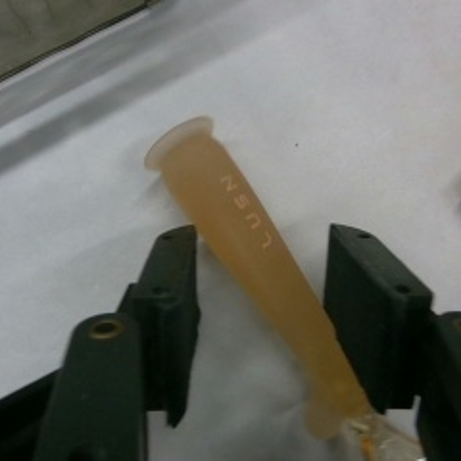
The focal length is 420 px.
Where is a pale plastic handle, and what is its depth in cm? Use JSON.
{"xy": [204, 179], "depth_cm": 9.4}
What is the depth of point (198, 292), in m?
0.11
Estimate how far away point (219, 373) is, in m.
0.10
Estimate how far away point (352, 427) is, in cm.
8.8
